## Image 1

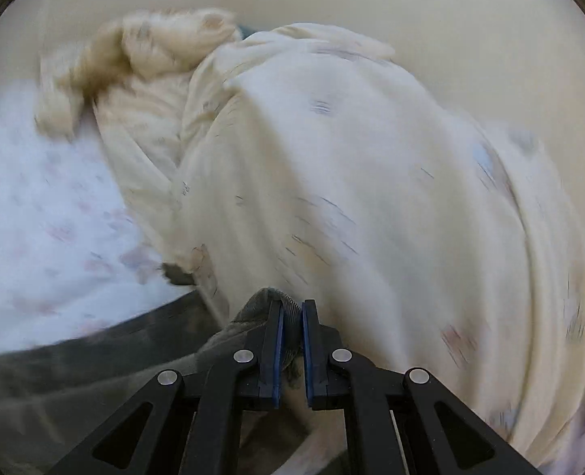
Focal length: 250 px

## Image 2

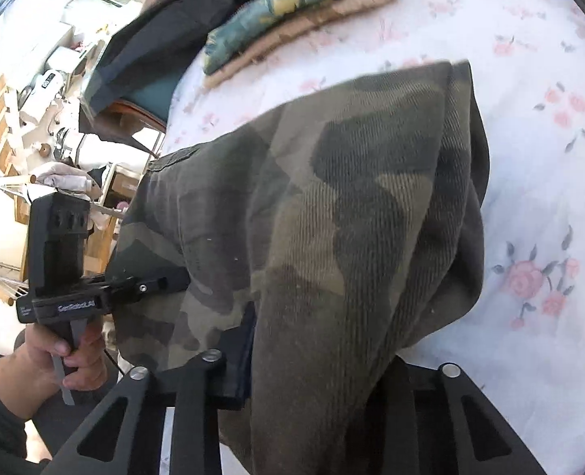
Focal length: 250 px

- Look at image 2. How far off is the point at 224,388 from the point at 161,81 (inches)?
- 21.5 in
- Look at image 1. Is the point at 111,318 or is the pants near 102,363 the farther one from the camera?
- the point at 111,318
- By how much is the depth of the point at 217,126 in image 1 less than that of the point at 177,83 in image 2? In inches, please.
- 8.9 in
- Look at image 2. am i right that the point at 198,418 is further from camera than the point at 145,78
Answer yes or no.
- no
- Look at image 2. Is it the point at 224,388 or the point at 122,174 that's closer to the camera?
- the point at 224,388
